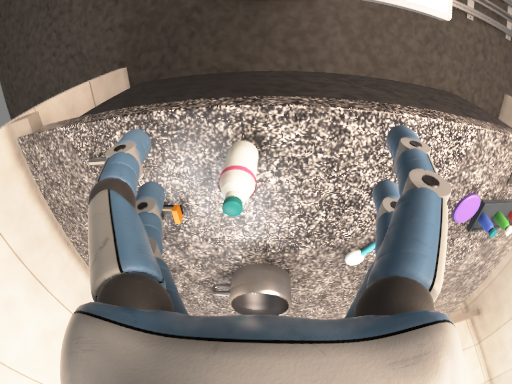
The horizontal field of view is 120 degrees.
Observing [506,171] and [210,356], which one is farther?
[506,171]

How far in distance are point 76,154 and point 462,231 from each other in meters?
1.170

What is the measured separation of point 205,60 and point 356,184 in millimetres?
1018

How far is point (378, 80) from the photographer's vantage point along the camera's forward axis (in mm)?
985

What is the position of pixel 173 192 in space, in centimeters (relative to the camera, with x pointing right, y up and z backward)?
(-19.6, -0.1, -55.7)

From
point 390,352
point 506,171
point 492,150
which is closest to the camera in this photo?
point 390,352

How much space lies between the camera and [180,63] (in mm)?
1124

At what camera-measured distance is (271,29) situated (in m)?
1.007

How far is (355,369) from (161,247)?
0.105m

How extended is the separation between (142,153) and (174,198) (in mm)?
475

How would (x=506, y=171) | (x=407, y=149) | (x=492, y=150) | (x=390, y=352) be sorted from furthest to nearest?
(x=506, y=171) → (x=492, y=150) → (x=407, y=149) → (x=390, y=352)

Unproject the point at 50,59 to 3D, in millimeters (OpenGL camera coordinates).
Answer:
(-1369, 883, -1037)

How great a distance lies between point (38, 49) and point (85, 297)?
1.622m

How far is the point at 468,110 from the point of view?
71.1 centimetres

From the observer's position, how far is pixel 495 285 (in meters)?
1.068

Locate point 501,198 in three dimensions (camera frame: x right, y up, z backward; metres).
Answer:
(0.802, -0.021, -0.505)

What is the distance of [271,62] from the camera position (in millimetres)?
1111

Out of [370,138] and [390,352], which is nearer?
[390,352]

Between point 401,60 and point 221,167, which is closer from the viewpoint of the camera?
point 221,167

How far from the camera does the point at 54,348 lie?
1.863ft

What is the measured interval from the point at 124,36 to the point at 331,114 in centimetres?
126.6

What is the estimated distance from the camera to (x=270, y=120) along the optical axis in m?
0.441

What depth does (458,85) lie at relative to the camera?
1.032 meters
